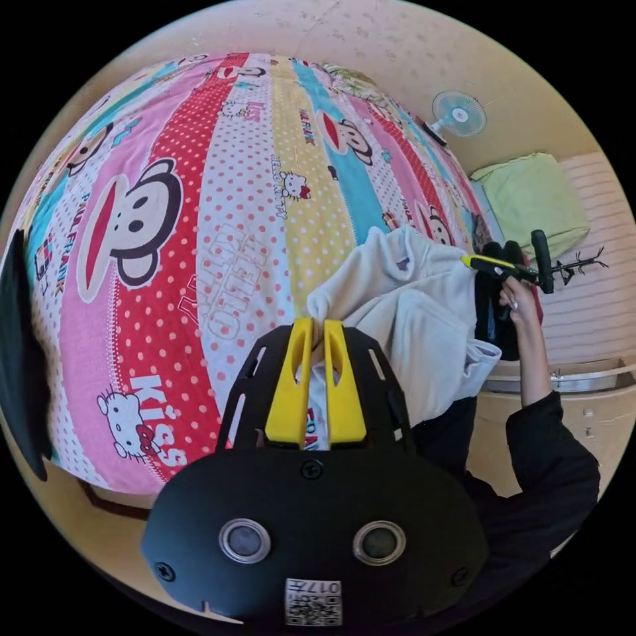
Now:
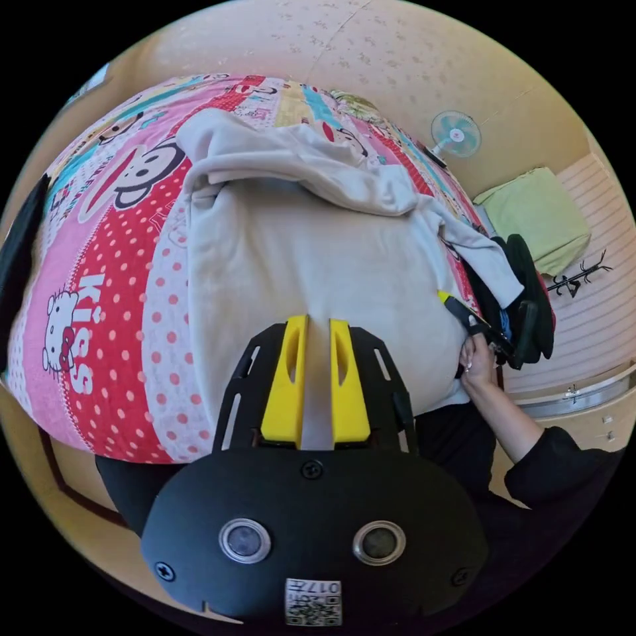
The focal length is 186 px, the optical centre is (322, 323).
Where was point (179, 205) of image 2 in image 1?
[204, 283]
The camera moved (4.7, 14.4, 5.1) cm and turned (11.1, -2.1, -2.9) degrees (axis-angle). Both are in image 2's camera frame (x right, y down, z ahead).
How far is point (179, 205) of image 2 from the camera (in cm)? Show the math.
In image 1: (204, 283)
Lens distortion: too large to triangulate
Estimated depth: about 17.9 cm
